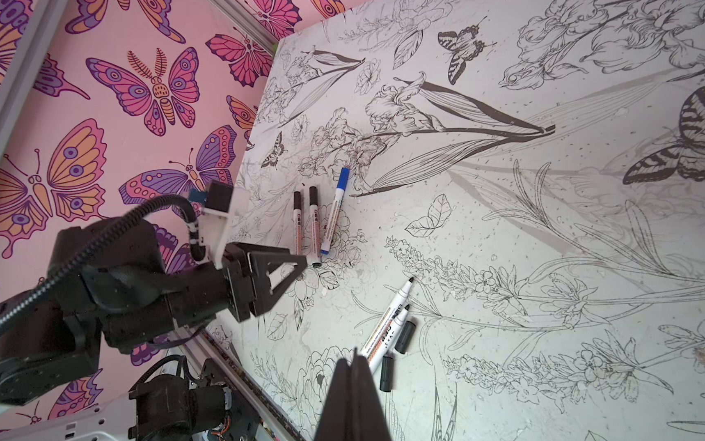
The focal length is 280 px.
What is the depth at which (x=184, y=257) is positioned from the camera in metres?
0.709

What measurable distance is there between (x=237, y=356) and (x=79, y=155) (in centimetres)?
48.1

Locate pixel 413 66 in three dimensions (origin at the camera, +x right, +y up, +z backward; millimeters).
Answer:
(95, 228, -435)

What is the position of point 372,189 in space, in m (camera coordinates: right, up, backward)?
(0.030, 0.045, -0.426)

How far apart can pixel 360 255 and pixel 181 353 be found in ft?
1.745

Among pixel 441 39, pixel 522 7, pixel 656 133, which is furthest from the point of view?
pixel 441 39

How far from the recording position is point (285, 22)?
69.4 cm

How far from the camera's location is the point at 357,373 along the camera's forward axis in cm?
8.4

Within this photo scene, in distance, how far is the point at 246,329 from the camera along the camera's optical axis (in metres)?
0.533

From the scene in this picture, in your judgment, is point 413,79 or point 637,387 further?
point 413,79

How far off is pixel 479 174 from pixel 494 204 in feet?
0.133

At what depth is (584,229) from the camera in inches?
10.31

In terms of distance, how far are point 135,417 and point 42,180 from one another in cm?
44.5

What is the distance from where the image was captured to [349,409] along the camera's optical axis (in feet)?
0.232

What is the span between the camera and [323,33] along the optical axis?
61.3 centimetres

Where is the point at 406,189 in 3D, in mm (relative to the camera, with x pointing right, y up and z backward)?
(76, 41, -389)

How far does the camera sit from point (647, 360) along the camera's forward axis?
0.220m

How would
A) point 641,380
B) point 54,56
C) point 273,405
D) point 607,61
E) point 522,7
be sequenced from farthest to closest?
point 54,56 > point 273,405 > point 522,7 > point 607,61 > point 641,380

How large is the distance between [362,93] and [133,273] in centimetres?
41.7

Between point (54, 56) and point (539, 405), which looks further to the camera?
point (54, 56)

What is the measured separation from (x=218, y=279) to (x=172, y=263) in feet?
1.611

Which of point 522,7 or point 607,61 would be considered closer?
point 607,61

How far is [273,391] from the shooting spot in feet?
1.483
